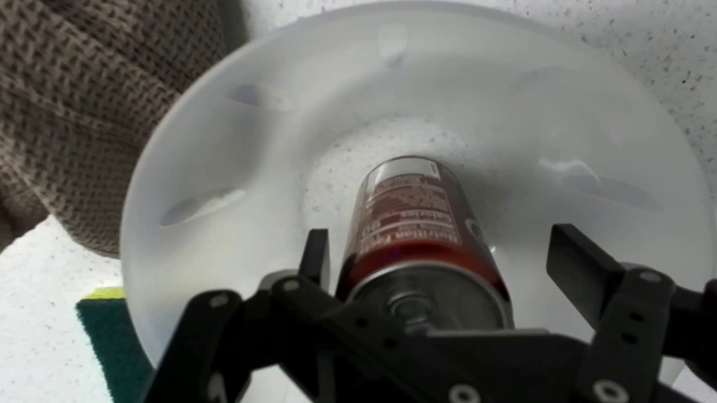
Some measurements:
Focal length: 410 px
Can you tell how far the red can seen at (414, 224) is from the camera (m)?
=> 0.136
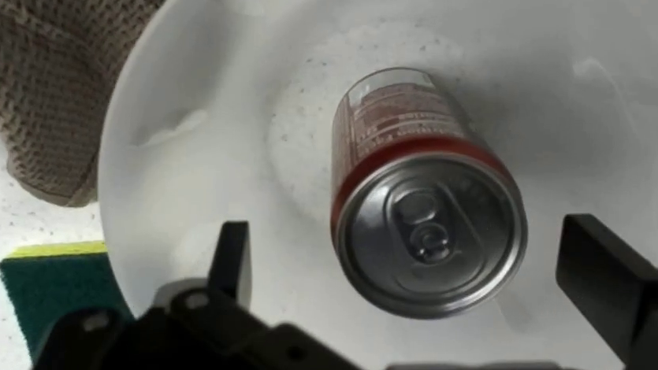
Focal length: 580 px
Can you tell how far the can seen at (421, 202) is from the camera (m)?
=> 0.159
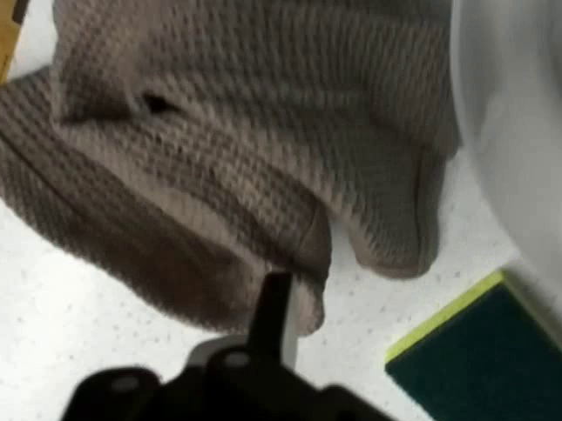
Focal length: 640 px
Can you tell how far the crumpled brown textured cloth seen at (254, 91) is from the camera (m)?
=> 0.200
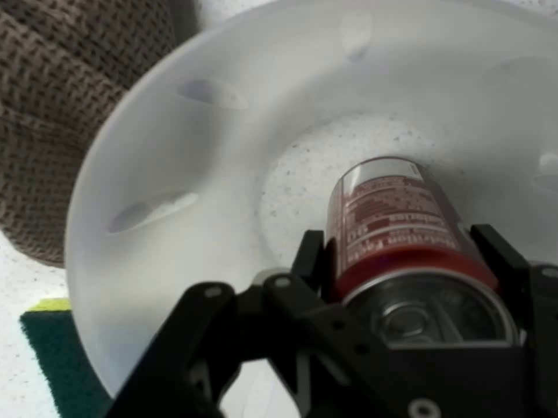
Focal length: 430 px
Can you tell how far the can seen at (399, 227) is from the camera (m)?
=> 0.130
